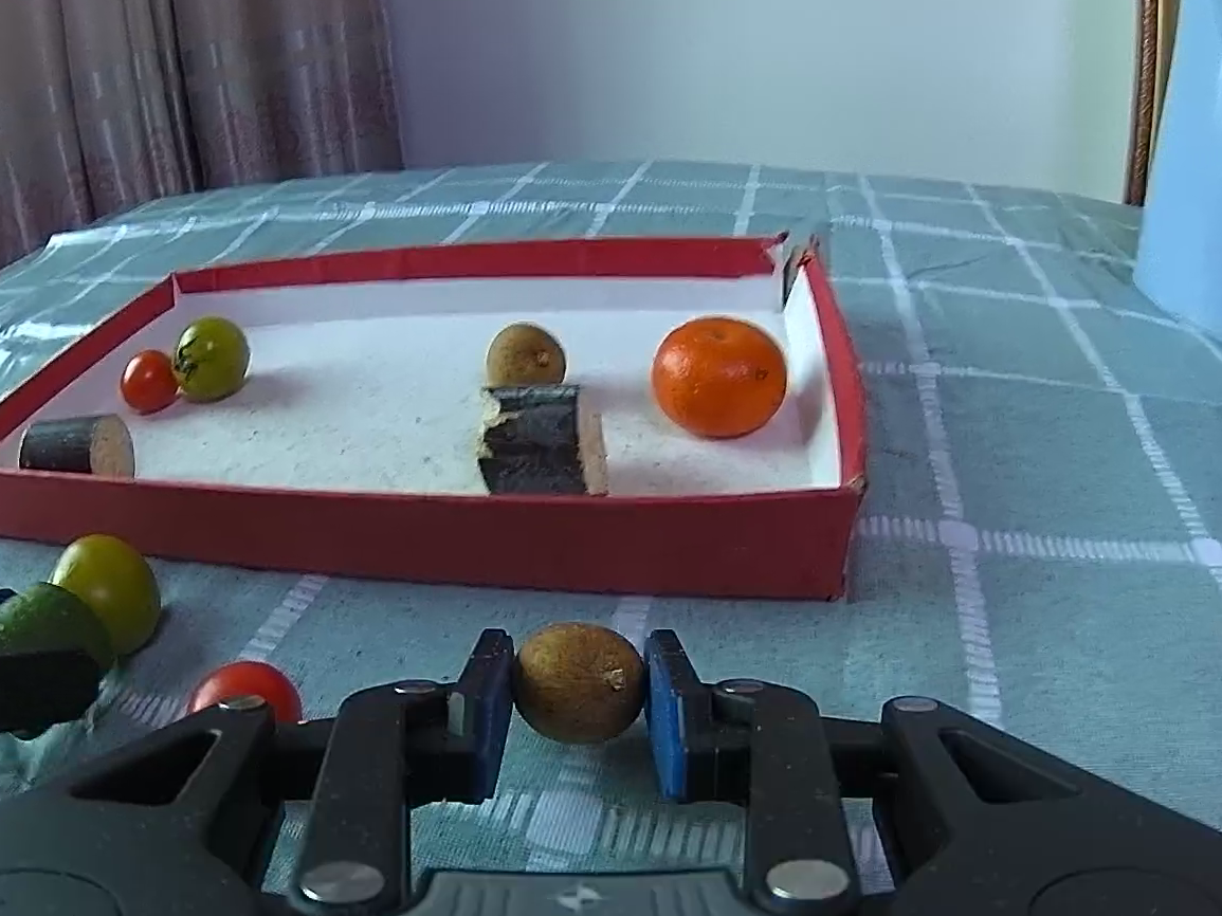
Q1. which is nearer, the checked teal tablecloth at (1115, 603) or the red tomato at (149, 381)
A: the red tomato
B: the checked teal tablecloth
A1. B

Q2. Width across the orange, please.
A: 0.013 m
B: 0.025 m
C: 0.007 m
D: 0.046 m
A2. D

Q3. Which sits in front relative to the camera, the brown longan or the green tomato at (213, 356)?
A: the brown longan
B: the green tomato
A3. A

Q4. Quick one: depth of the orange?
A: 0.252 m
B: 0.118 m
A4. A

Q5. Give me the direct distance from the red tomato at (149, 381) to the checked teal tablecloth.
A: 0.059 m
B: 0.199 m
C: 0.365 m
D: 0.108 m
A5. C

